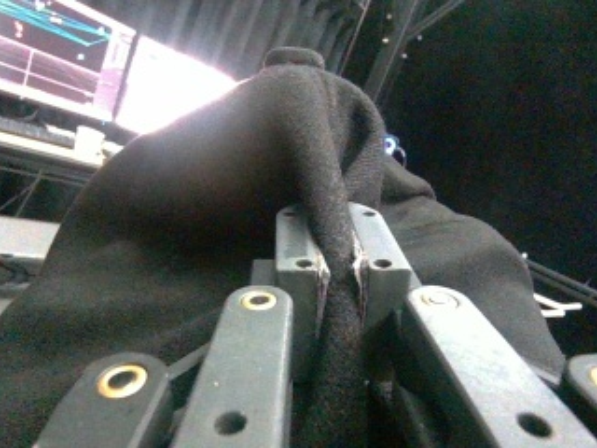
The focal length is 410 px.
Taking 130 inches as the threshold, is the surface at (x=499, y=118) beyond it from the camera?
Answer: No
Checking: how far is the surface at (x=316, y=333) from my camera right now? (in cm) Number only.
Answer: 8.2
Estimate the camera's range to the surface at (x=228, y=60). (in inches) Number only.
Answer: 74.7
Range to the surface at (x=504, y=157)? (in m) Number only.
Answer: 1.523
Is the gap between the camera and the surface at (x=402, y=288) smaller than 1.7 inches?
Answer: No
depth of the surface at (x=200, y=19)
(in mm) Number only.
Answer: 1765
